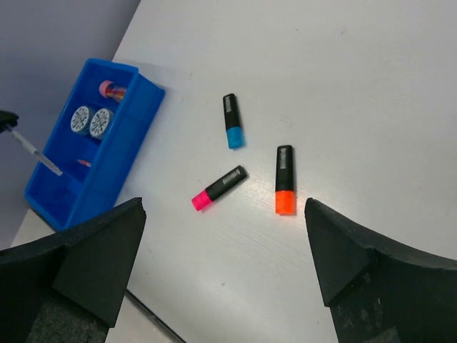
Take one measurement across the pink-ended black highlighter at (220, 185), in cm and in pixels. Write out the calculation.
True size ≈ 10.6 cm
Endpoints: (194, 205), (244, 169)
Size in the image = √((244 − 194)² + (205 − 169)²) = 62 px
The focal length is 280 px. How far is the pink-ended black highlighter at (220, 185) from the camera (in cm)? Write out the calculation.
Depth = focal length × true size ÷ size in the image = 280 × 10.6 ÷ 62 = 47.9 cm
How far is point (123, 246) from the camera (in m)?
0.122
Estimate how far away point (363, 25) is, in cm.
43.0
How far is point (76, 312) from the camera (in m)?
0.087
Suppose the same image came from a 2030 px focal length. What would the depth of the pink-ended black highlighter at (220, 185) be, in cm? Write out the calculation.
Depth = focal length × true size ÷ size in the image = 2030 × 10.6 ÷ 62 = 347.1 cm
